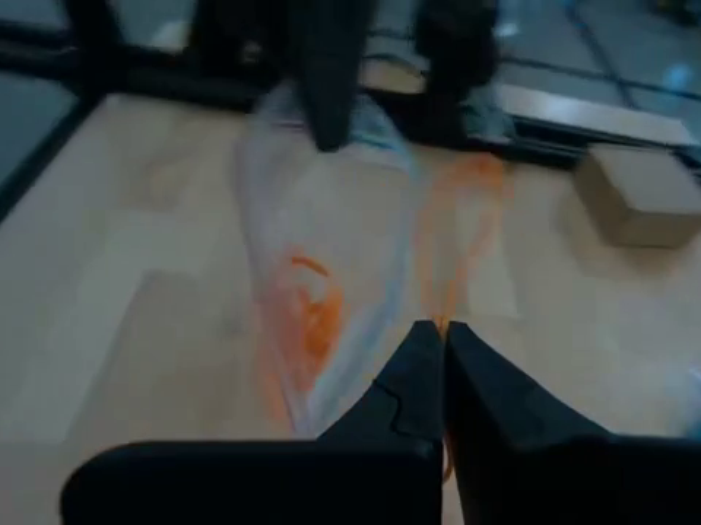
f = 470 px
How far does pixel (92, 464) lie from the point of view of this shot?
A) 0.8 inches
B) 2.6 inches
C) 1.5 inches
C
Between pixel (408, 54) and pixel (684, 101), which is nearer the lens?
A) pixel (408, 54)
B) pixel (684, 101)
A
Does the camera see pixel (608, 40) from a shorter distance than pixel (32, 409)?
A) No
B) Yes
A
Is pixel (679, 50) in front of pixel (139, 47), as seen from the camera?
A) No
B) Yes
A
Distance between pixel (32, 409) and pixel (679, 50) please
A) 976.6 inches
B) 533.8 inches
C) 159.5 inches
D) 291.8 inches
C
